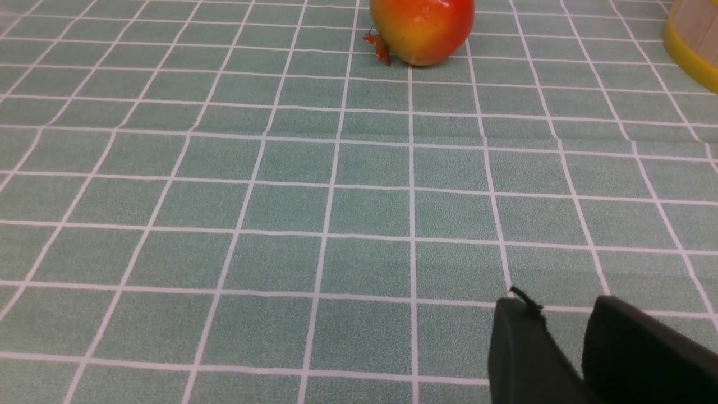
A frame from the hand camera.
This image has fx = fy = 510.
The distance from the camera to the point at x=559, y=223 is 29.5 cm.
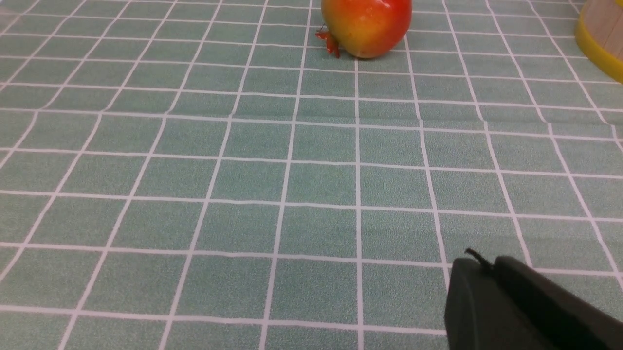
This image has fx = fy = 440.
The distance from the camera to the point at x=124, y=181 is 29.4 cm.
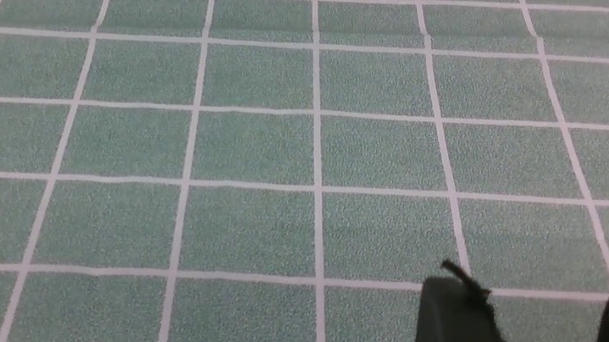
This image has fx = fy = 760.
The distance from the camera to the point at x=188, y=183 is 28.1 cm.
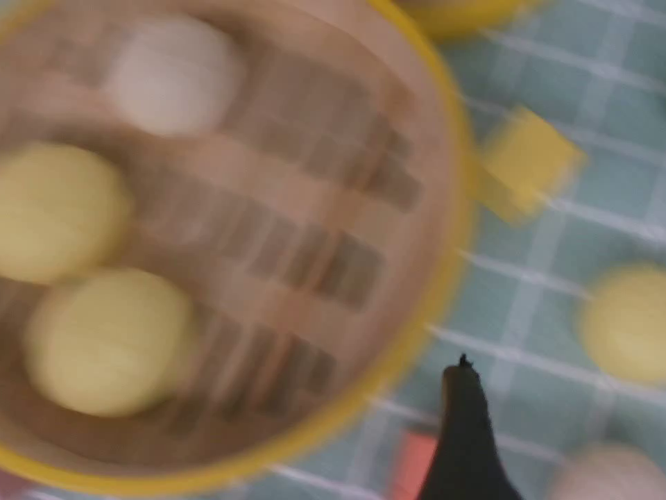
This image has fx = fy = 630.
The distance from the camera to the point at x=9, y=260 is 24.1 cm.
